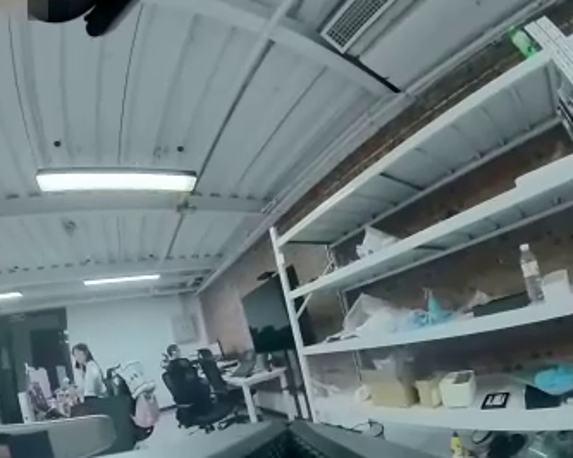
Query: Need the camera-distance difference: the surface at <105, 352> minus the surface at <231, 154>. Report lengths in metres.
Result: 1.60
Query: For this image, determine the depth of the surface at <501, 367>. Report lengths in metres.
Result: 1.08
Query: camera to the surface at <117, 338> longer than camera to the surface at <221, 164>? Return a boolean.
Result: true
